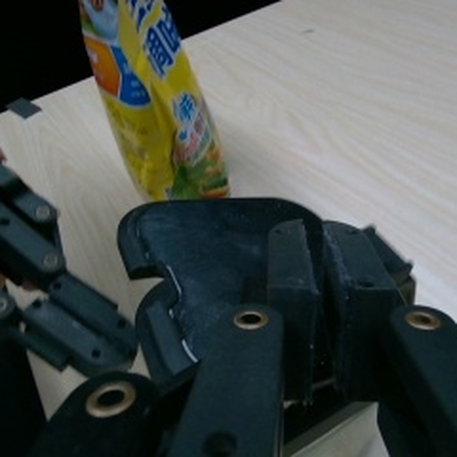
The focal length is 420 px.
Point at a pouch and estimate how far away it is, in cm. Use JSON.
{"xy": [162, 115], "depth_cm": 21.0}
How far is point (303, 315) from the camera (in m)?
0.076
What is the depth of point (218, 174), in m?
0.261
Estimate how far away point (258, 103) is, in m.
0.389
